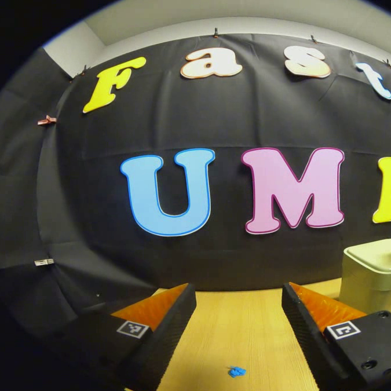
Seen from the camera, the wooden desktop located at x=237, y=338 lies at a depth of 372mm.
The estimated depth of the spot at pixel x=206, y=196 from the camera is 575mm.
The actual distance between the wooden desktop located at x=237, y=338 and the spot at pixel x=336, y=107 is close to 965mm.
